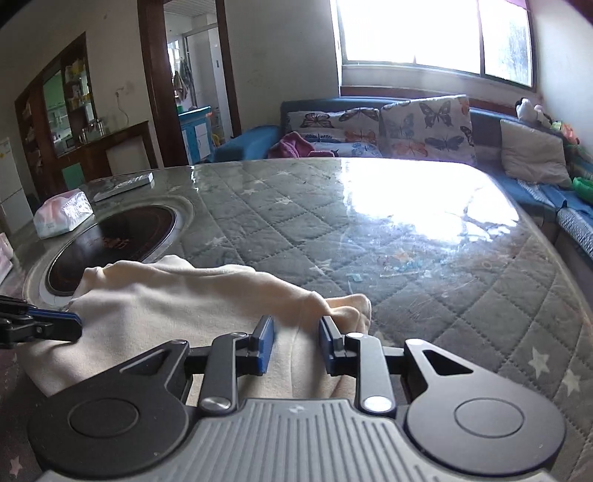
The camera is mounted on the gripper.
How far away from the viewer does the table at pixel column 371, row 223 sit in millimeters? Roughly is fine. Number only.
302
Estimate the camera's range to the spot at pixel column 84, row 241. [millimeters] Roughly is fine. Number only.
357
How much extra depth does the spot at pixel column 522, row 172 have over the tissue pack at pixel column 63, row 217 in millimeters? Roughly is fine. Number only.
897
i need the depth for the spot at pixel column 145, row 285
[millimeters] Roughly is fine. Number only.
211
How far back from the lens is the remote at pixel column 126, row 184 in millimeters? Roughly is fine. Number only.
537
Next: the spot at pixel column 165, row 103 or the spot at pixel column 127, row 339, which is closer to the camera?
spot at pixel column 127, row 339
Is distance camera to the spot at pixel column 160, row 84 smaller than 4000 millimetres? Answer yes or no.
Yes.
